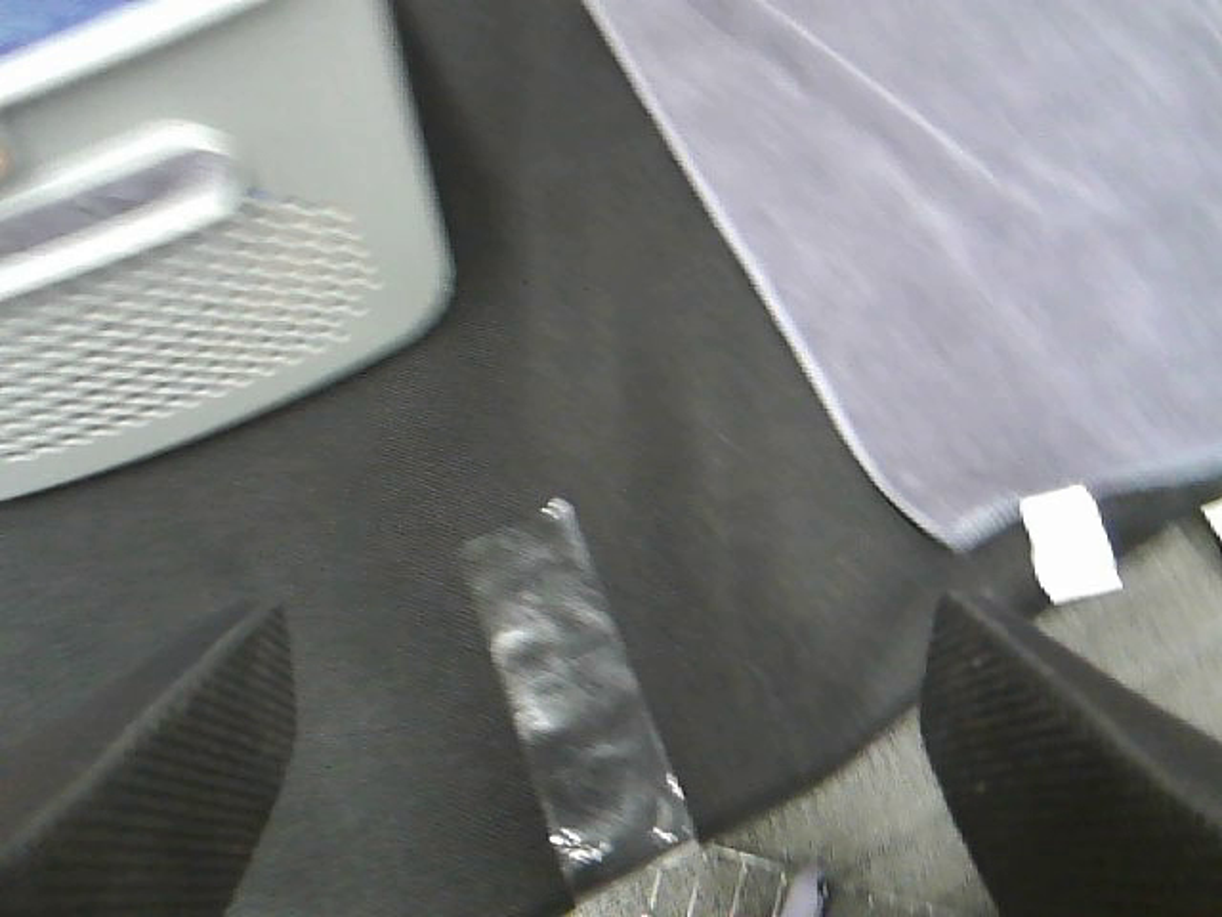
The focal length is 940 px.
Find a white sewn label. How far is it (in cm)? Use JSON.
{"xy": [1072, 549], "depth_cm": 35.0}
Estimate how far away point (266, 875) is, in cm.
31.6
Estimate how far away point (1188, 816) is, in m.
0.072
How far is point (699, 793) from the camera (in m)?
0.319
